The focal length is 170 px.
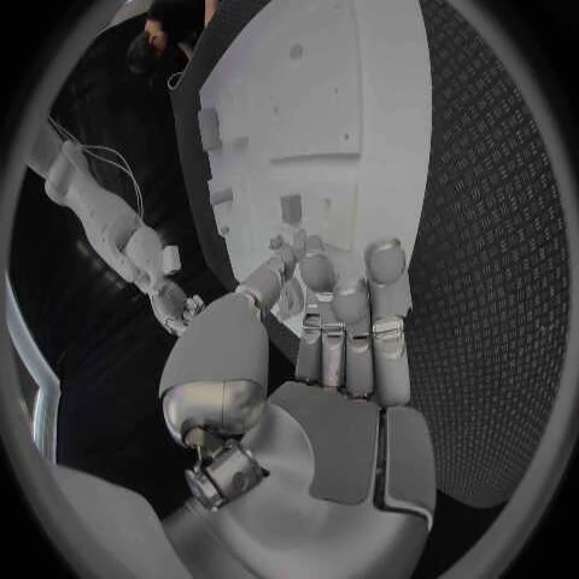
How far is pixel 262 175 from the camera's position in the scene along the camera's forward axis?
0.618 feet

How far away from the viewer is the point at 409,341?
0.447 ft

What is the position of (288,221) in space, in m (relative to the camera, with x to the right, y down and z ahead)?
(-0.004, -0.054, 0.157)

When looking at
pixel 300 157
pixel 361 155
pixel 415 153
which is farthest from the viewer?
pixel 300 157

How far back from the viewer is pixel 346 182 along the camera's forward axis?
118 mm

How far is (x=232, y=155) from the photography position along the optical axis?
216mm

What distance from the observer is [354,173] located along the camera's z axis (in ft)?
0.376

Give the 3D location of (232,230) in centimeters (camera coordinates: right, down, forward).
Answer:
(-11.7, -9.0, 29.3)

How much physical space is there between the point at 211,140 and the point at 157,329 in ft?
3.793

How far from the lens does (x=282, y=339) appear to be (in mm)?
374

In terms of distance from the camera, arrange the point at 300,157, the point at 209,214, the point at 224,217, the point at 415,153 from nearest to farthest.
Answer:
the point at 415,153 → the point at 300,157 → the point at 224,217 → the point at 209,214

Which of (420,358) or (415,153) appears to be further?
(420,358)

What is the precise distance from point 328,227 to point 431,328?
0.124 metres

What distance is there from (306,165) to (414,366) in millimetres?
200

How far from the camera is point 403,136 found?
78mm

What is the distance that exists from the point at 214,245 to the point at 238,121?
0.390 m

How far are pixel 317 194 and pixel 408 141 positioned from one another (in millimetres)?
85

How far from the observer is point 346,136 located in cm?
9.9

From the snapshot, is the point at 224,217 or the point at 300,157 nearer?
the point at 300,157

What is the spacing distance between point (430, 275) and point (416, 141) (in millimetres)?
82

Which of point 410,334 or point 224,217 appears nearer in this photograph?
point 410,334

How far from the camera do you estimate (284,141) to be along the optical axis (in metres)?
0.138

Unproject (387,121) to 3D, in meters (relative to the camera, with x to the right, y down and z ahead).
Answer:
(0.066, -0.094, 0.079)
